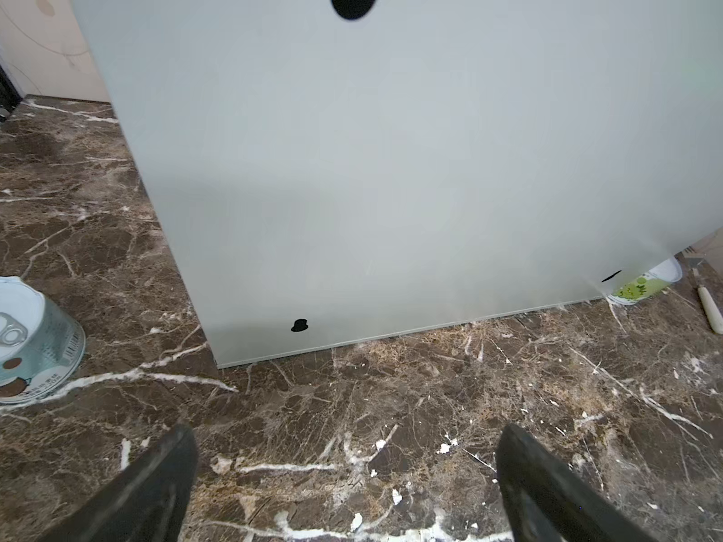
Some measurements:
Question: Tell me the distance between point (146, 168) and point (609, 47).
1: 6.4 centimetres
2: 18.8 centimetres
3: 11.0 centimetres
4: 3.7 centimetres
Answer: 2

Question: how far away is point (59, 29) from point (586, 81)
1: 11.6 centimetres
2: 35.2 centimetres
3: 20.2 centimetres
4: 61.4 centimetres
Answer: 4

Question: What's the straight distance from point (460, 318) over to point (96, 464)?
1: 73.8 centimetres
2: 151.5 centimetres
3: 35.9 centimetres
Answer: 3

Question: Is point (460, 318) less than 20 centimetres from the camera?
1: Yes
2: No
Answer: 2

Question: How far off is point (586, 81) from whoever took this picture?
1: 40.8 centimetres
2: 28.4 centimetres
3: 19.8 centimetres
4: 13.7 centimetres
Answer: 4

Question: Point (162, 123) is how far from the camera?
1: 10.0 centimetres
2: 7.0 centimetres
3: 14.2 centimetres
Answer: 1

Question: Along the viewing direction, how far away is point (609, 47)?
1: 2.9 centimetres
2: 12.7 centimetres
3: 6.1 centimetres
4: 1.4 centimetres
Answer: 2

